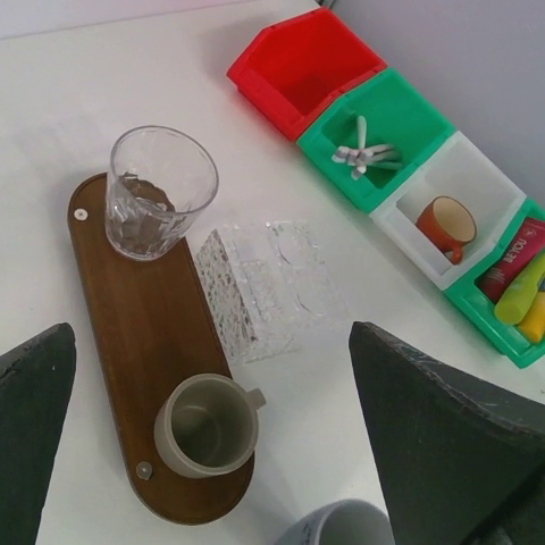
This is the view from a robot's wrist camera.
Q1. width of the grey-white mug at <207, 420>?
(a) 5cm (b) 7cm
A1. (b)

Q2. Please check if the orange cup's width goes beyond 9cm.
(a) No (b) Yes
A2. (a)

Q3. How far does the red bin at <307, 59> sit from the orange cup at <447, 226>?
(a) 57cm (b) 30cm (c) 196cm (d) 105cm
A3. (b)

Q4. I'd like the distance from the camera to the orange cup.
(a) 56cm (b) 119cm
A4. (a)

Q5. How far back from the lens is the grey-white mug at <207, 420>?
(a) 135cm (b) 71cm (c) 37cm
A5. (c)

